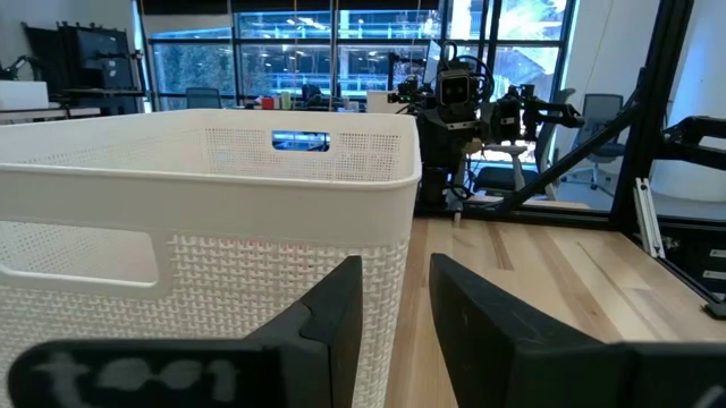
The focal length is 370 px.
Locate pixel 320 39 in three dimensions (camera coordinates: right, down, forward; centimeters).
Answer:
(-50.0, -187.4, 406.5)

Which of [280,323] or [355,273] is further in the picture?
[355,273]

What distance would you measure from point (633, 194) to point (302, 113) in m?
0.63

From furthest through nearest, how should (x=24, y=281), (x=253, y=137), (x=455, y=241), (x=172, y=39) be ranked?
(x=172, y=39) → (x=455, y=241) → (x=253, y=137) → (x=24, y=281)

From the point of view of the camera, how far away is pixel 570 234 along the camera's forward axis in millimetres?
693

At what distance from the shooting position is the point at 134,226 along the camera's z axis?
0.496 ft

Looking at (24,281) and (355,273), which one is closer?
(355,273)

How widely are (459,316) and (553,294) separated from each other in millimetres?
465

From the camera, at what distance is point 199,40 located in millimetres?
4272

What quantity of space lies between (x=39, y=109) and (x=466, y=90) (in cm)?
369.0

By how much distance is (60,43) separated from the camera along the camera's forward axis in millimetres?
3564

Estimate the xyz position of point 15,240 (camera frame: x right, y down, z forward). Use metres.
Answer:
(-0.253, 0.024, 0.263)

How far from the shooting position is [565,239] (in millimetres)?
666

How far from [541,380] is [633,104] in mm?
777

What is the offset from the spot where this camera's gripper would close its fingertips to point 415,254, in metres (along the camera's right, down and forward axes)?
(0.070, 0.055, 0.476)

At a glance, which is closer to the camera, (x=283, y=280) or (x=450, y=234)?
(x=283, y=280)

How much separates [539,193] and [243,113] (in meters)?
0.62

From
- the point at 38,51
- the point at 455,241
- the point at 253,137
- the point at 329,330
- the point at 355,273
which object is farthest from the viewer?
the point at 38,51

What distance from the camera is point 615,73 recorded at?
3.58 metres

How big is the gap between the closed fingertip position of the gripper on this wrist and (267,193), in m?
0.06

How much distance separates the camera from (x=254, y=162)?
0.50m

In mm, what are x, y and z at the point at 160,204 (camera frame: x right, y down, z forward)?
(-82, -1, 146)

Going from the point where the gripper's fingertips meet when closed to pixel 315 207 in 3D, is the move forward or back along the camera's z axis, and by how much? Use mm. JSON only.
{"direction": "forward", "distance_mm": 30}

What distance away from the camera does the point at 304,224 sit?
0.14 m

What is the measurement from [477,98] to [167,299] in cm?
55.2

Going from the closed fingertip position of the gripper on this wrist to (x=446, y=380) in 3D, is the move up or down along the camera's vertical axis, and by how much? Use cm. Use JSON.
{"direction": "down", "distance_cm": 13.7}

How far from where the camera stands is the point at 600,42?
3560 millimetres
